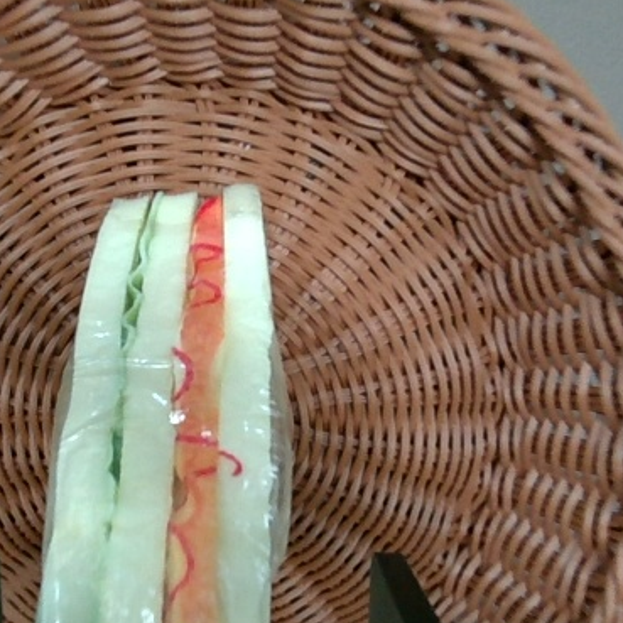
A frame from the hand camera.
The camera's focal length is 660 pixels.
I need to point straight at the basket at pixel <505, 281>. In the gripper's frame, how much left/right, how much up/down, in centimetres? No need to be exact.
right 10cm, up 7cm

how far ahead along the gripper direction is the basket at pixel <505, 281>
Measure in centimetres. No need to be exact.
roughly 6cm

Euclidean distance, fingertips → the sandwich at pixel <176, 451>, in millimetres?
roughly 37mm

